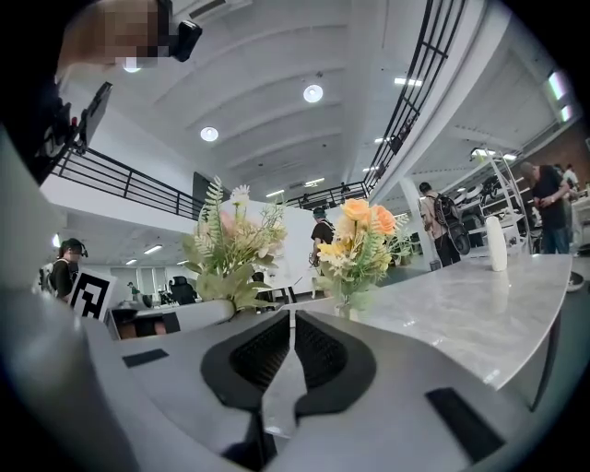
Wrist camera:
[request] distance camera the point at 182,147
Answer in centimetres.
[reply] 362.5
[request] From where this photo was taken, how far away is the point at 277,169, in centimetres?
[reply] 638.0
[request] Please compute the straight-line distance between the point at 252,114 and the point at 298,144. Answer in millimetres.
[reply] 2272
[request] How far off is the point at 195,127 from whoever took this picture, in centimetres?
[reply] 321.6
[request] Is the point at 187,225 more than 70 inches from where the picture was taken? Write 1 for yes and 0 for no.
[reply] 1
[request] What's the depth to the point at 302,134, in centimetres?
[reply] 477.5
